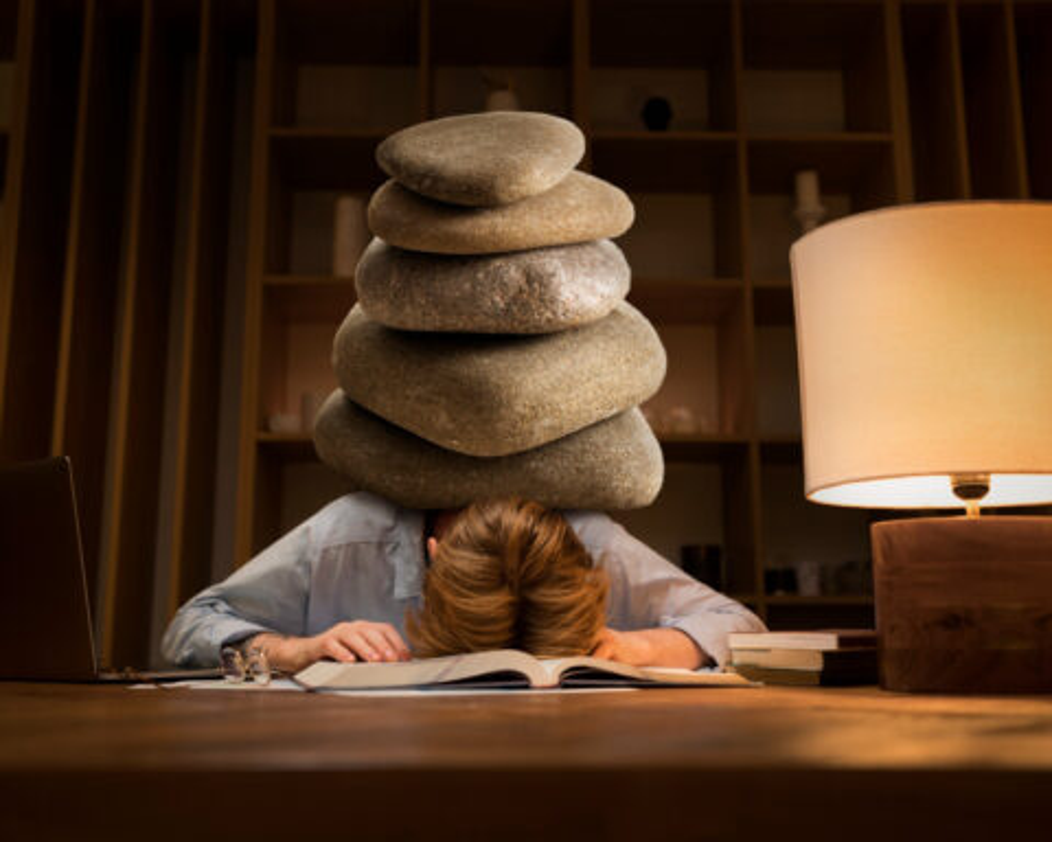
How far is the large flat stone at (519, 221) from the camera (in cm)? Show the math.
Opposite edges: (367, 221), (634, 207)
Actual span ≈ 39.8 cm
Span in the image = √((634 − 367)² + (221 − 207)²) = 267 px
Focal length ≈ 1050 px
Distance from the camera = focal length × actual span / span in the image = 1050 × 39.8 / 267 = 156.5 cm
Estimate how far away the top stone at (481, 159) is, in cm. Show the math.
Opposite edges: (375, 159), (582, 159)
Actual span ≈ 30.3 cm
Span in the image = 582 − 375 = 207 px
Distance from the camera = focal length × actual span / span in the image = 1050 × 30.3 / 207 = 153.7 cm
